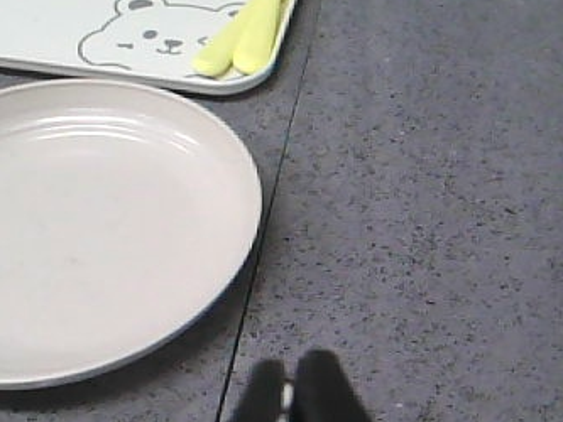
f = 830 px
(1) Please tell me the depth of the point at (408,417) as seen from the camera. I need it in cm.
Solution: 34.3
(2) Estimate depth: the point at (546,270). I need it in cm.
Solution: 40.1
(3) How much distance separates the camera from the point at (415,51) in cm?
Solution: 53.6
(4) depth of the point at (212,80)
I need it in cm.
Solution: 48.9
(5) What's the z-distance of the point at (349,93) from the camera in cm?
Solution: 50.2
(6) For this image, determine the depth of the point at (158,370). I need it in cm.
Solution: 36.0
